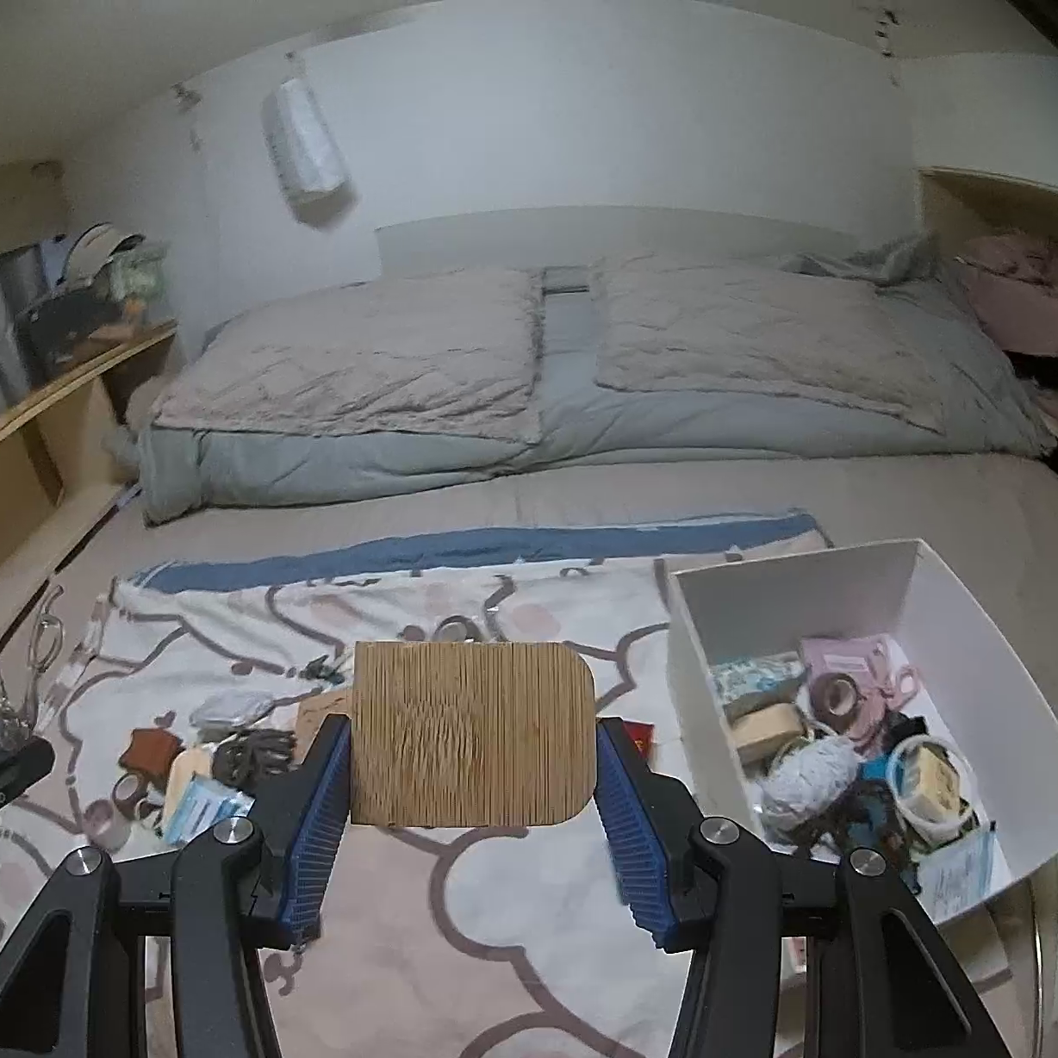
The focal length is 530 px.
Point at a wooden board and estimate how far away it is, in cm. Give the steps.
Position in the image: (463, 732)
Endpoints: (353, 734), (594, 734)
Apparent size = 594 - 353 = 241 px
True size ≈ 5.3 cm
Depth = focal length × true size / apparent size = 530 × 5.3 / 241 = 11.7 cm
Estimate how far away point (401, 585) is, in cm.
56.5
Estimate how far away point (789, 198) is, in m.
0.806
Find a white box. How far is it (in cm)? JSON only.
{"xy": [746, 608], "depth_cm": 40.8}
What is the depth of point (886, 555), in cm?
36.6
